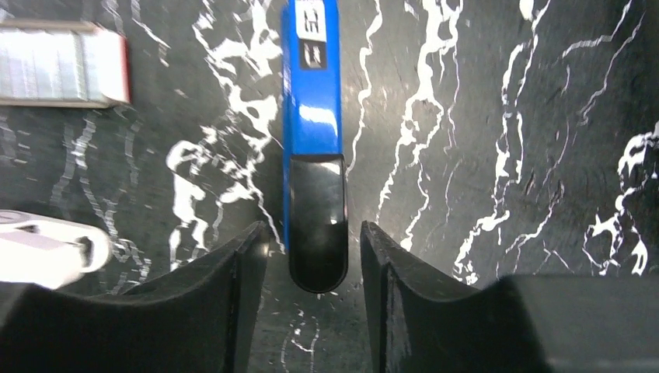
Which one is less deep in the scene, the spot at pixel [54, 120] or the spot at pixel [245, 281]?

the spot at pixel [245, 281]

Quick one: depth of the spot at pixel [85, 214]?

20.1 centimetres

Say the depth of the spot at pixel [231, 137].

20.0 centimetres

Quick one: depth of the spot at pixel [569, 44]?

20.6 centimetres

